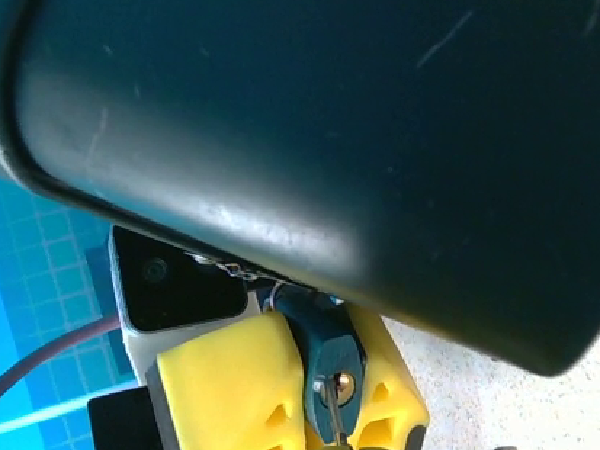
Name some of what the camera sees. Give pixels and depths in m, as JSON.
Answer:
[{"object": "key", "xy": [337, 423], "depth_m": 0.117}]

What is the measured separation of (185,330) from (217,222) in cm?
13.1

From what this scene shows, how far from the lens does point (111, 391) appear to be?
755 mm

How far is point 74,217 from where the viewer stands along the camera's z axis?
0.784 meters

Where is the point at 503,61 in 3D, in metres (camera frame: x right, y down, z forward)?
(0.022, -0.018, 0.061)

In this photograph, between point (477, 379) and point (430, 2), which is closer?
point (430, 2)

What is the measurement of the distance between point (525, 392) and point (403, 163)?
297 millimetres

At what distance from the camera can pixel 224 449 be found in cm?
11.5

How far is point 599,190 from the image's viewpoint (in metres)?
0.060

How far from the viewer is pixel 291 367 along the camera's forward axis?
4.69 inches

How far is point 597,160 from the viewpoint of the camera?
0.196ft

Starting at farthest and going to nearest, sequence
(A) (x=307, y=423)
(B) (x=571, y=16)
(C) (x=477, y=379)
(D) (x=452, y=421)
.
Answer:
1. (D) (x=452, y=421)
2. (C) (x=477, y=379)
3. (A) (x=307, y=423)
4. (B) (x=571, y=16)

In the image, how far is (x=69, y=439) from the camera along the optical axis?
0.736 m

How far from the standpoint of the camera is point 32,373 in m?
0.743

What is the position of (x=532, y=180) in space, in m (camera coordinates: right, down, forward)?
(0.026, -0.005, 0.062)

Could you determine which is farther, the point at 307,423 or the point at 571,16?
the point at 307,423

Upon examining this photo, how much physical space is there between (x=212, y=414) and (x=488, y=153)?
83 millimetres
